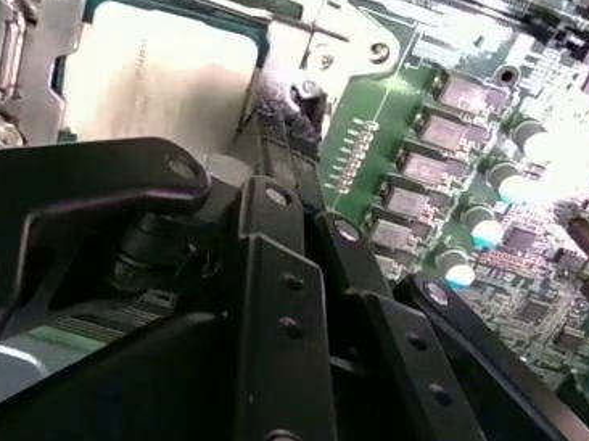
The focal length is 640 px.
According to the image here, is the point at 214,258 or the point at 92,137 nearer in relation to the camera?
the point at 214,258

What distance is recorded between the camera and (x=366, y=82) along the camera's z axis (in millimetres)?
159

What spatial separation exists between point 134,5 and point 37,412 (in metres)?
0.103

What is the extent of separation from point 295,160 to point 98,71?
5.1 centimetres

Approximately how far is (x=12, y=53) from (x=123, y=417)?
4.31 inches

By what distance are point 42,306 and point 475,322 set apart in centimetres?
7.5

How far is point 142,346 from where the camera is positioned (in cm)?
7.8

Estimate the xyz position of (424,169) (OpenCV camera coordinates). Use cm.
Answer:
(3.2, -1.3, 16.5)

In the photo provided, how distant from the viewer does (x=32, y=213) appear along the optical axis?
0.268 feet

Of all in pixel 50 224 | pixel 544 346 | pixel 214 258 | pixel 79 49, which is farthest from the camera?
pixel 544 346

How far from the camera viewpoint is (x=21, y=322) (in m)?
0.091

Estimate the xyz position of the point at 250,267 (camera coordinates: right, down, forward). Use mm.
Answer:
(-6, 7, 91)

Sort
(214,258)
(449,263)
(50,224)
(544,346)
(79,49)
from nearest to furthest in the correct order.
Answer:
(50,224) < (214,258) < (79,49) < (449,263) < (544,346)

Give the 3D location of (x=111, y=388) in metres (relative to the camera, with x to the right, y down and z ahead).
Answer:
(-0.020, 0.019, 0.070)

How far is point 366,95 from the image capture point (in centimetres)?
16.0

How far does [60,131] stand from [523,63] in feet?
0.376

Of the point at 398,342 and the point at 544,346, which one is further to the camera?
the point at 544,346

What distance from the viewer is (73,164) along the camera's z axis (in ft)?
0.312

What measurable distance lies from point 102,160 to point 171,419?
0.047 meters

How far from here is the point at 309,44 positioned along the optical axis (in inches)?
5.83

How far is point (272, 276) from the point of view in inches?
3.57

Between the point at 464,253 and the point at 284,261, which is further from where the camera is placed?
the point at 464,253

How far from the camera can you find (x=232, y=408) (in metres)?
0.067
